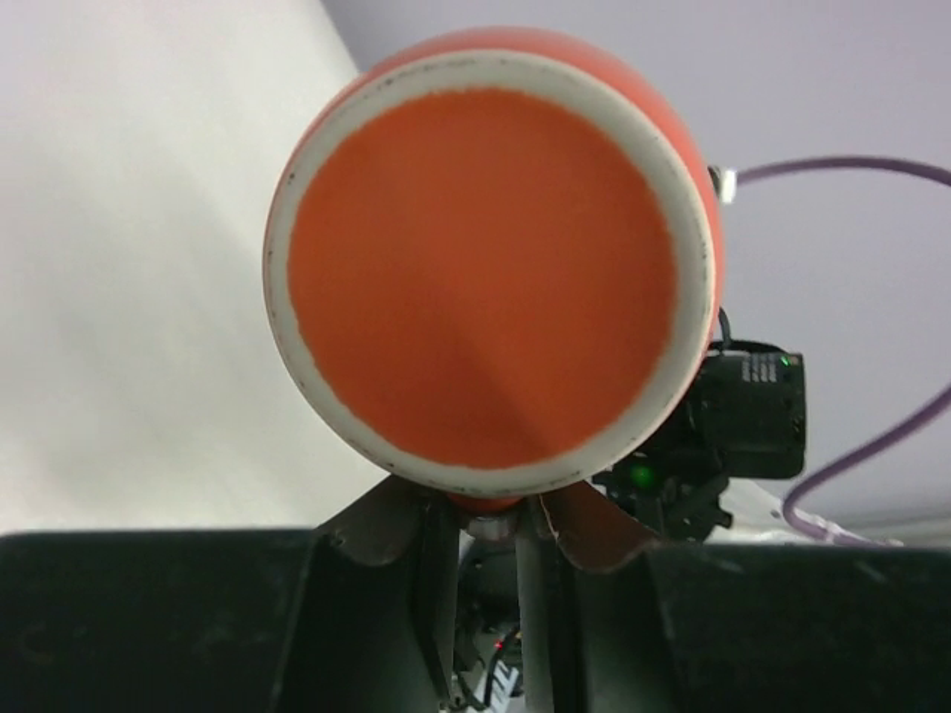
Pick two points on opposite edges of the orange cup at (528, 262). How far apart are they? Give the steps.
True size ≈ 6.0 cm
Edge pixels: (265, 262), (721, 262)
Size in pixels = 721 - 265 = 456 px
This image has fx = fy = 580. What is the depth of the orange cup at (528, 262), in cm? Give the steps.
Depth = focal length × true size / size in pixels = 580 × 6.0 / 456 = 7.6 cm
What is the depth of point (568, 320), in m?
0.07
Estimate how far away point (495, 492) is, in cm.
8.4
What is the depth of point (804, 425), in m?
0.30
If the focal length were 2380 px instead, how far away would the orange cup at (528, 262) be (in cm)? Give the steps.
Depth = focal length × true size / size in pixels = 2380 × 6.0 / 456 = 31.3 cm
